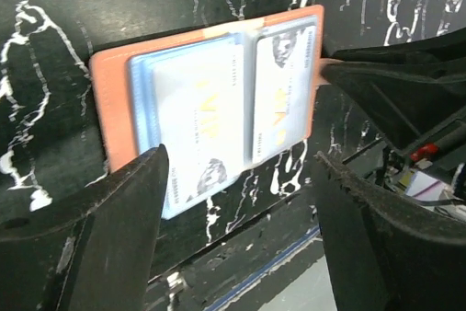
The distance separating the silvery-white VIP credit card @ (284, 60) from the fingertips is 94mm.
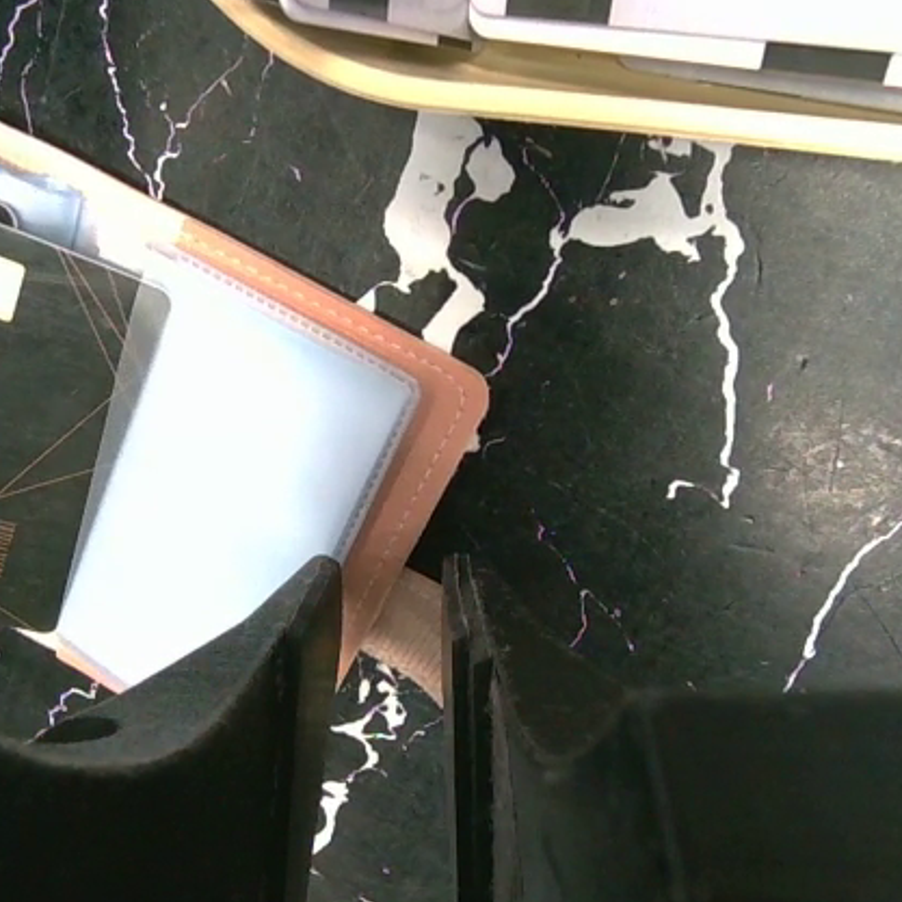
The distance separating the tan tray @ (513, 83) from the fingertips is 86mm.
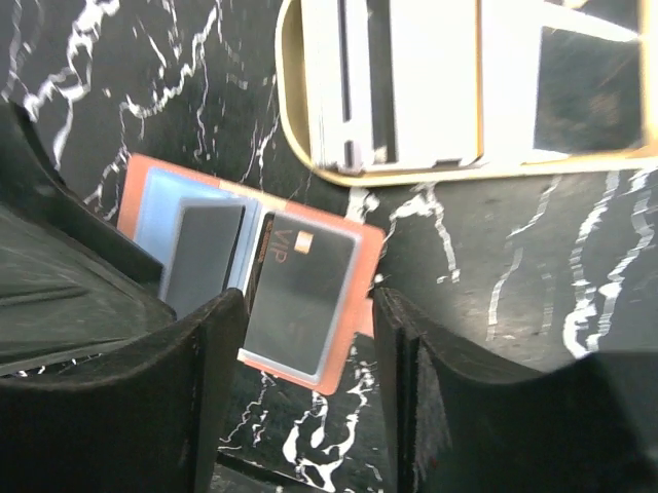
The distance separating the black credit card @ (302, 266) from the fingertips is 79mm.
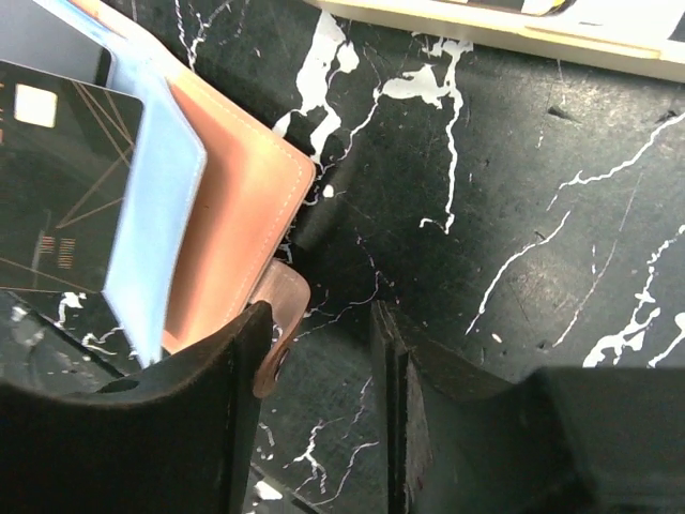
The distance separating the thin credit card @ (67, 131) from the fingertips is 99mm.
